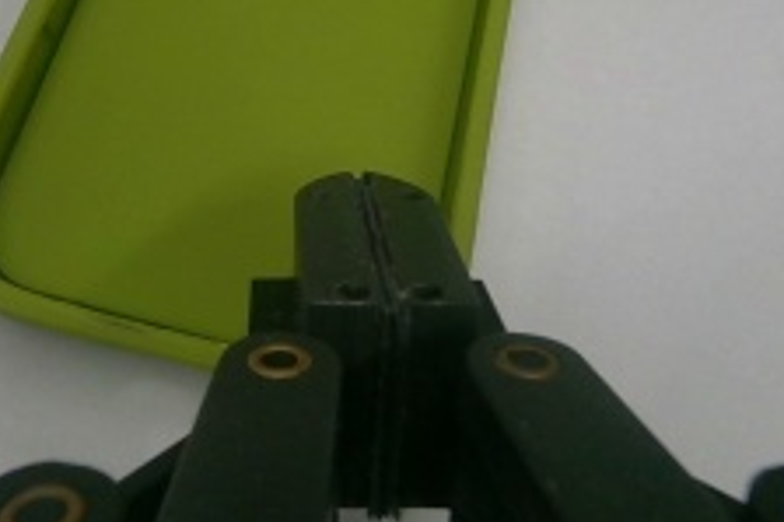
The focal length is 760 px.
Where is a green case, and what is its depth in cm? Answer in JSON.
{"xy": [257, 43], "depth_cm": 12.2}
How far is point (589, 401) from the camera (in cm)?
6.3
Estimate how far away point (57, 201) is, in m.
0.105
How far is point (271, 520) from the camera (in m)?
0.051
